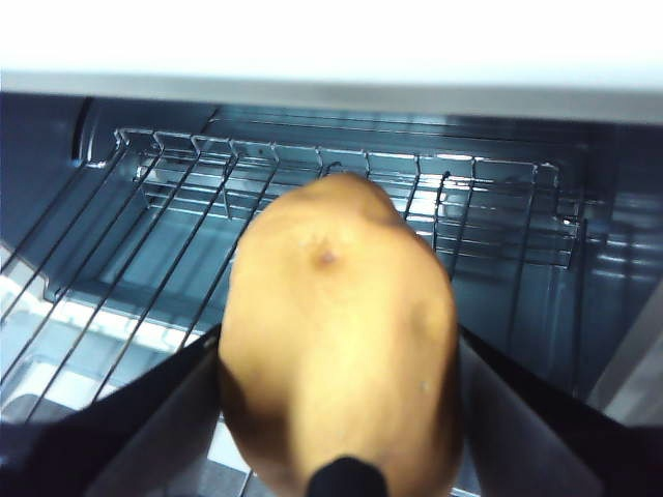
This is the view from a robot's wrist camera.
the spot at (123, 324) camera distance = 24 centimeters.
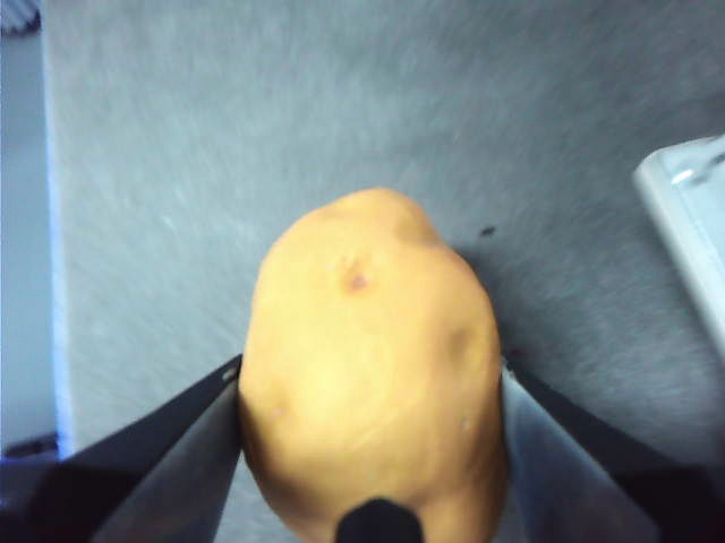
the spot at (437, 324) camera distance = 10 centimeters.
